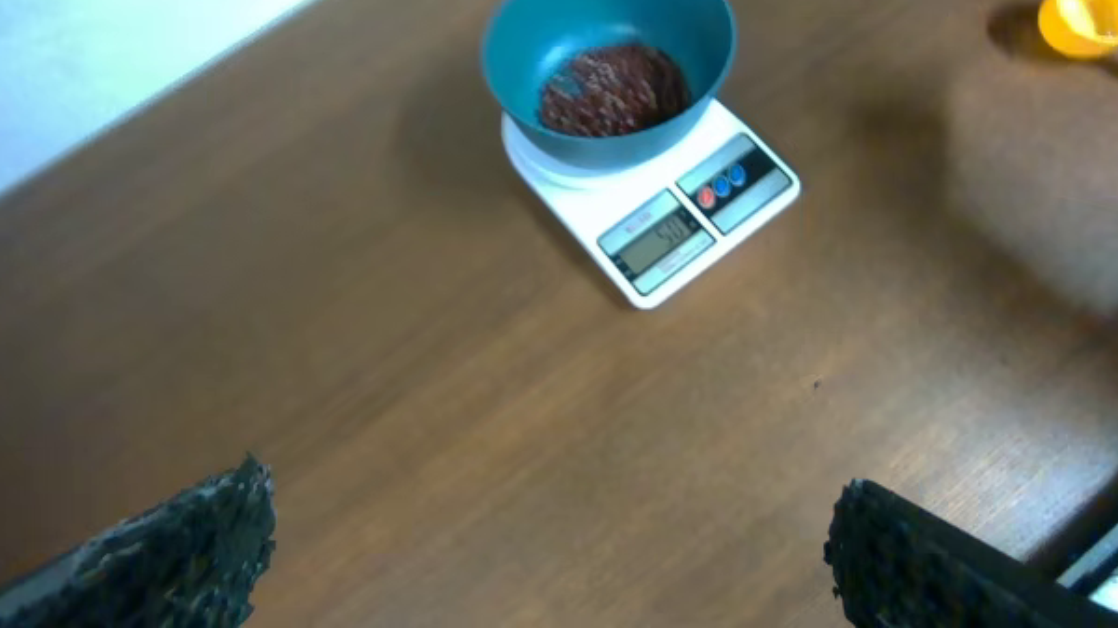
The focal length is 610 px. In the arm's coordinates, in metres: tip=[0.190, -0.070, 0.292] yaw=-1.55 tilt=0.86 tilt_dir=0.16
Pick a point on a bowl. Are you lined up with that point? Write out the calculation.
Bowl: at (595, 2)
Where the gripper would land, going straight down: (634, 536)
Error right in the image ≈ -0.015 m
Error up in the image ≈ 0.375 m
Image right, in the arm's axes = (cos(yaw), sin(yaw)) = (cos(-1.55), sin(-1.55)) = (0.021, -1.000)
Image up, in the arm's axes = (-sin(yaw), cos(yaw)) = (1.000, 0.021)
Move = error right × image right + error up × image up = -0.015 × (0.021, -1.000) + 0.375 × (1.000, 0.021) = (0.375, 0.023) m
Target = tip + move = (0.190, -0.070) + (0.375, 0.023) = (0.565, -0.047) m
Length of the move = √(0.375² + 0.023²) = 0.376 m
Lined up (within 0.02 m)? 0.376 ≥ 0.02, so no
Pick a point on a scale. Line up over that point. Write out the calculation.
Scale: at (658, 217)
Where the gripper would land, going straight down: (634, 536)
Error right in the image ≈ 0.024 m
Error up in the image ≈ 0.214 m
Image right, in the arm's axes = (cos(yaw), sin(yaw)) = (cos(-1.55), sin(-1.55)) = (0.021, -1.000)
Image up, in the arm's axes = (-sin(yaw), cos(yaw)) = (1.000, 0.021)
Move = error right × image right + error up × image up = 0.024 × (0.021, -1.000) + 0.214 × (1.000, 0.021) = (0.215, -0.020) m
Target = tip + move = (0.190, -0.070) + (0.215, -0.020) = (0.405, -0.090) m
Length of the move = √(0.215² + (-0.020)²) = 0.216 m
Already lined up (within 0.02 m)? 0.216 ≥ 0.02, so no
